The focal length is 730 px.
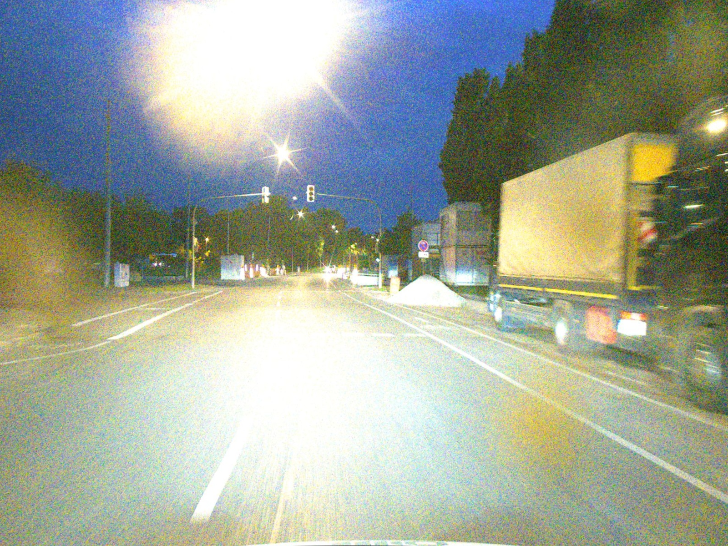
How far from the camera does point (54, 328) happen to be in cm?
1814

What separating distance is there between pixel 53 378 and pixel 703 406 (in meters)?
8.48

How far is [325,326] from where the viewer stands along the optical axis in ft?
63.1

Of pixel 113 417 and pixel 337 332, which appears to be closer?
pixel 113 417

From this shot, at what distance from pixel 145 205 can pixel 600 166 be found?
4622 cm

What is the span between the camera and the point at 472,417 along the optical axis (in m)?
7.64

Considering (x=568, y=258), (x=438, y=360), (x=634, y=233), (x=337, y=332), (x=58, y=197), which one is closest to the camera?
(x=634, y=233)

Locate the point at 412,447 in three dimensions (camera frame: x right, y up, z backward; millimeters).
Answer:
(414, -1435, -6349)

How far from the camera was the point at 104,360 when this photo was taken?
12.3 m

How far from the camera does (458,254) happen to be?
163ft

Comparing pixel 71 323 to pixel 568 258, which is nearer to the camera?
pixel 568 258

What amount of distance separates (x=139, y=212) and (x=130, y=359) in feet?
143

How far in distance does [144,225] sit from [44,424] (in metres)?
49.9

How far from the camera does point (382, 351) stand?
1367 centimetres

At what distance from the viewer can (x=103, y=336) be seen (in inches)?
680

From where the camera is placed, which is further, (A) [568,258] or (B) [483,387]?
(A) [568,258]

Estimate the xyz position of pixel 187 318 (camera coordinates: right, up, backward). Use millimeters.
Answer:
(-5320, -1304, -22046)

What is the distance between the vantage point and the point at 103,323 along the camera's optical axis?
67.9 feet

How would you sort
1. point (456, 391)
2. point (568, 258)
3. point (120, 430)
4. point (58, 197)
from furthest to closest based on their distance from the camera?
point (58, 197) → point (568, 258) → point (456, 391) → point (120, 430)

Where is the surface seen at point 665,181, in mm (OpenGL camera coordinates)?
(3967, 1153, -9742)

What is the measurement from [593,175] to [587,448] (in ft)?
24.8

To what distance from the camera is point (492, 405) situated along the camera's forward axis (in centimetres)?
841

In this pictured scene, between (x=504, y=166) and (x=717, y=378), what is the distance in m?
32.3
